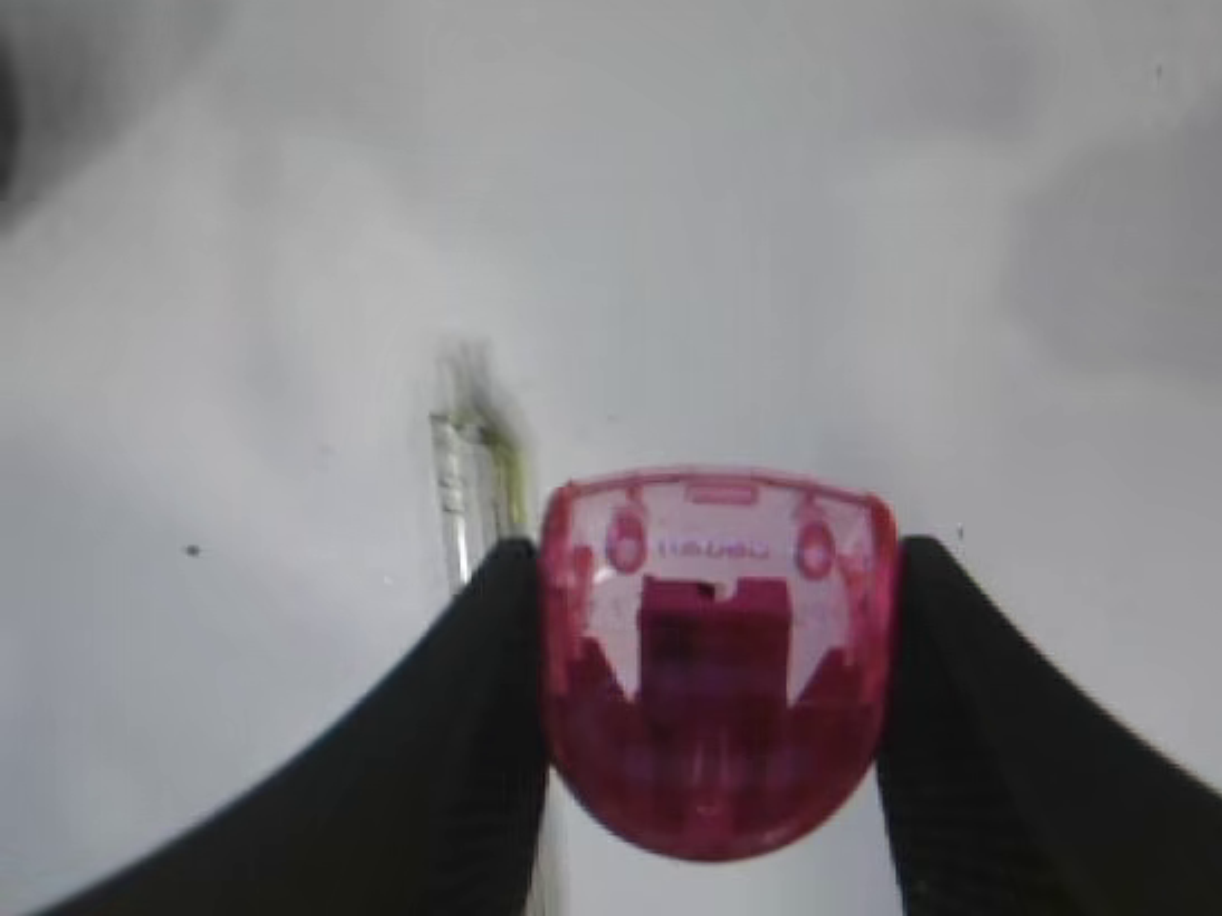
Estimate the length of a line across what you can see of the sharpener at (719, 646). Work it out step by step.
Real size ≈ 4.0 cm
Endpoints: (719, 470), (719, 861)
Apparent size = 861 - 470 = 391 px
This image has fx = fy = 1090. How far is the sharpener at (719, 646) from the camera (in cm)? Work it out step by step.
Depth = focal length · real size / apparent size = 1090 · 4.0 / 391 = 11.2 cm
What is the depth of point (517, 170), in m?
0.219
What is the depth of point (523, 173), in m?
0.219
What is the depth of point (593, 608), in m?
0.104
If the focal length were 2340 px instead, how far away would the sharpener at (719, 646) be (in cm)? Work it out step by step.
Depth = focal length · real size / apparent size = 2340 · 4.0 / 391 = 23.9 cm
